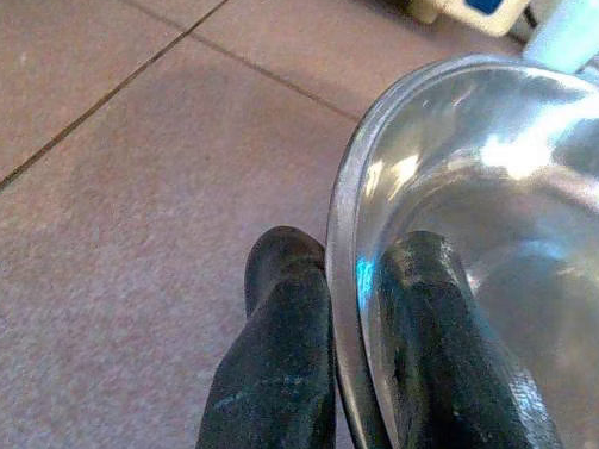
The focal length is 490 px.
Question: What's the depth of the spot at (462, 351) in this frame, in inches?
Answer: It's 2.4 inches away.

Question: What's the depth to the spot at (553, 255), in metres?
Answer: Around 0.165 metres.

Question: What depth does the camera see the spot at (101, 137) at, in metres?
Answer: I'd say 0.144 metres.

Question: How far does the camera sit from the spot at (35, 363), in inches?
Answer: Looks like 3.9 inches.

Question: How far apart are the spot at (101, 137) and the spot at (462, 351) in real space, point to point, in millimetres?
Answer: 122 millimetres or so.

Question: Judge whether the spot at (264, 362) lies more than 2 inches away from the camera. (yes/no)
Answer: yes

